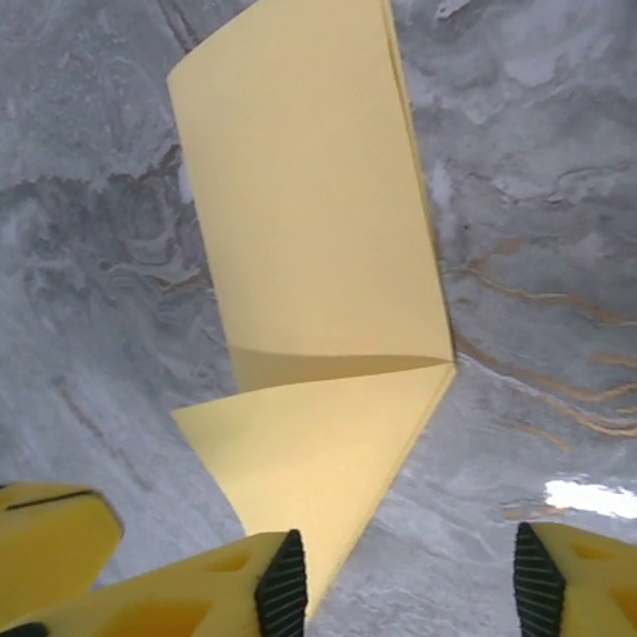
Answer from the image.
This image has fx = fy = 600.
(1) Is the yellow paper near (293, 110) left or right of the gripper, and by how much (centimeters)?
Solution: left: 2.9
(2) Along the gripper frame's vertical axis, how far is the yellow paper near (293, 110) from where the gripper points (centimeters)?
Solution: up: 5.6
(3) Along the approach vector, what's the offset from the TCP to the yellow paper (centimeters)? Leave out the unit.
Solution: 9.5
